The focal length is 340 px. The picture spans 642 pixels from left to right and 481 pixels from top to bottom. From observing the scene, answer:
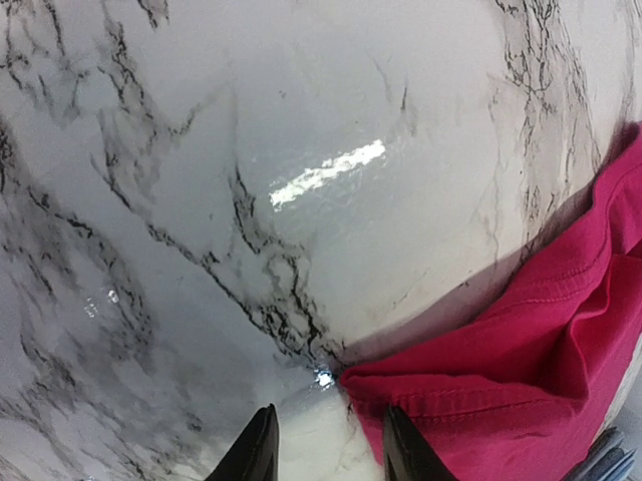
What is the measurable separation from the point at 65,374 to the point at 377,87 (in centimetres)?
12.0

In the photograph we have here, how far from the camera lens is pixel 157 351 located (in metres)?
0.083

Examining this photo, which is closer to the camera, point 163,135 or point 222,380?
point 163,135

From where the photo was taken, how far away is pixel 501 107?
9.8 centimetres

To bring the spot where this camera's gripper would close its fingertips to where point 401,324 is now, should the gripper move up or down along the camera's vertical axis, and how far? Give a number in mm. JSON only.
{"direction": "up", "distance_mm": 27}

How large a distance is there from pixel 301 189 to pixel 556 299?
103 mm

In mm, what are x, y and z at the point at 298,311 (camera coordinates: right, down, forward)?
(-8, 18, 95)

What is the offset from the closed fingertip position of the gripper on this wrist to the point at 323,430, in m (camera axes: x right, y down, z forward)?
(-0.002, 0.017, 0.024)

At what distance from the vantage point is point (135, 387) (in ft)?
0.274

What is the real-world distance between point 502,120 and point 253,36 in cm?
8.4

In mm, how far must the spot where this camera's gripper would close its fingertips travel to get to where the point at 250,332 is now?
37

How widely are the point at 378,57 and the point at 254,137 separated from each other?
0.039m

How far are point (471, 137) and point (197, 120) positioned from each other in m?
0.081

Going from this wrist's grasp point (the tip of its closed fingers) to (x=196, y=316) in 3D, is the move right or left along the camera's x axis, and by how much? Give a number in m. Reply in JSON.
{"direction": "left", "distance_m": 0.036}

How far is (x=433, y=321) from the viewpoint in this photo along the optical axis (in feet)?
0.384

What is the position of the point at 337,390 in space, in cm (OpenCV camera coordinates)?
(0.4, 5.0, 11.1)

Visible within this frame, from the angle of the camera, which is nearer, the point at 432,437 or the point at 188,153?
the point at 188,153

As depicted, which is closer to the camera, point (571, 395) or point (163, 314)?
point (163, 314)

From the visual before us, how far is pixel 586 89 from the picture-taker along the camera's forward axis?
11.3 centimetres

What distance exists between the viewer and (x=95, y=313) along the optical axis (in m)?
0.073

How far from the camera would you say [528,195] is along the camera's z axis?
0.382 ft

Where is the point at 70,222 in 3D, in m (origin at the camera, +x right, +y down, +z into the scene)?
(-0.061, -0.006, 0.064)

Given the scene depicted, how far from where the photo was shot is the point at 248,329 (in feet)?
0.298

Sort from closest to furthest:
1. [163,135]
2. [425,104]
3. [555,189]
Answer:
[163,135]
[425,104]
[555,189]

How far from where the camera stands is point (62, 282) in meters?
0.067

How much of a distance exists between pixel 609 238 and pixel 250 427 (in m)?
0.168

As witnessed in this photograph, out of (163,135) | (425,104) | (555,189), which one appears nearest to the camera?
(163,135)
